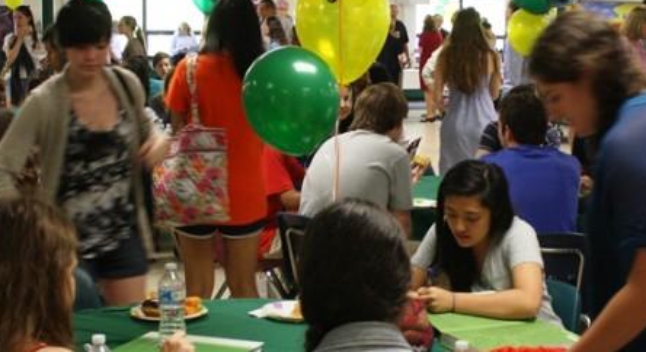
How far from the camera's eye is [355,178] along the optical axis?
14.3 ft

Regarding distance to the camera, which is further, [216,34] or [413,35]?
[413,35]

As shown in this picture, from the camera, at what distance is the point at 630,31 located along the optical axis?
791 centimetres

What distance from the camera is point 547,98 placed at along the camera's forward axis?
7.54 feet

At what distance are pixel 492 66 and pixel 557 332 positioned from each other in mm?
3629

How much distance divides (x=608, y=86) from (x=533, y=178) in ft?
6.51

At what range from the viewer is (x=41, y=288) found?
197 cm

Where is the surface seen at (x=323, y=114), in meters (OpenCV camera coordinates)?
(0.00, -0.21, 3.82)

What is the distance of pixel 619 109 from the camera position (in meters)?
2.23

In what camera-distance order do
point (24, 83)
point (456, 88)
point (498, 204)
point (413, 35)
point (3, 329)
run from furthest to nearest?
1. point (413, 35)
2. point (24, 83)
3. point (456, 88)
4. point (498, 204)
5. point (3, 329)

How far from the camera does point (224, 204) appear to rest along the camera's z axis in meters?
4.08

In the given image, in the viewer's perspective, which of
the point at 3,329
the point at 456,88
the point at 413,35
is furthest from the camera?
the point at 413,35

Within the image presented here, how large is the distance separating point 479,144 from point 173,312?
3378 mm

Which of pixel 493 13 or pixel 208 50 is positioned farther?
pixel 493 13

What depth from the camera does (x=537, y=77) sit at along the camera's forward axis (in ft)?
7.41

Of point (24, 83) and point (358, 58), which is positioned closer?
point (358, 58)

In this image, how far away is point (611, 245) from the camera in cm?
221

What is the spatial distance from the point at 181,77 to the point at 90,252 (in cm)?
93

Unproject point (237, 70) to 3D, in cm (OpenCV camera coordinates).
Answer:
(-31, -39, 420)

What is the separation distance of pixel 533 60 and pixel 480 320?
1.05 meters

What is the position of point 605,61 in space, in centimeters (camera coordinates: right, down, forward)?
(56, -23, 222)

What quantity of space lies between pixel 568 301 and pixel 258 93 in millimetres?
1223

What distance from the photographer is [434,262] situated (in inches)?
135
